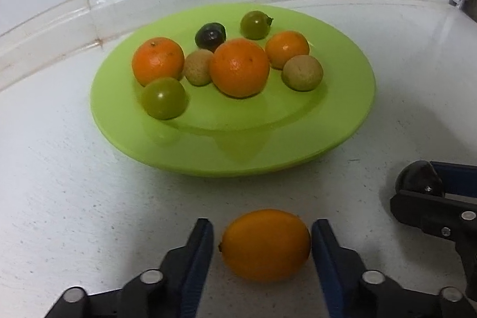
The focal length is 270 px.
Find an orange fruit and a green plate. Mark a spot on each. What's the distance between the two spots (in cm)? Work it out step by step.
Orange fruit: pixel (238, 66), depth ≈ 16.5 cm
Green plate: pixel (281, 128), depth ≈ 16.2 cm
Difference across the image ≈ 4.7 cm
Depth difference = 16.5 − 16.2 = 0.3 cm
Straight-line distance = √(difference across the image² + depth difference²) = √(4.7² + 0.3²) = 4.7 cm
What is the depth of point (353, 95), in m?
0.176
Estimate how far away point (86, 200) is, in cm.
13.7
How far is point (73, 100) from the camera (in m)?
0.192
